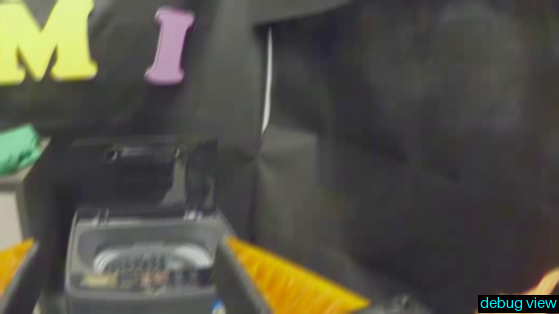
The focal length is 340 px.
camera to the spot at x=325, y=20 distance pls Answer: Approximately 960 mm.
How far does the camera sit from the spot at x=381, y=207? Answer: Approximately 937 mm.
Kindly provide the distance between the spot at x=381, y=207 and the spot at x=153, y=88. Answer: Approximately 875 mm.
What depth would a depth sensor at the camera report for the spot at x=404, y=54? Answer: Approximately 804 mm.
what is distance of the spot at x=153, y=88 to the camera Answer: Approximately 1117 mm.
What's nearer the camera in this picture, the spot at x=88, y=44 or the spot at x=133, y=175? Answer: The spot at x=133, y=175.
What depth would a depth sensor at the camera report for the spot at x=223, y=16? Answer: Approximately 1125 mm.
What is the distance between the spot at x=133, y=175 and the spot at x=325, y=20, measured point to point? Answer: Approximately 744 mm.
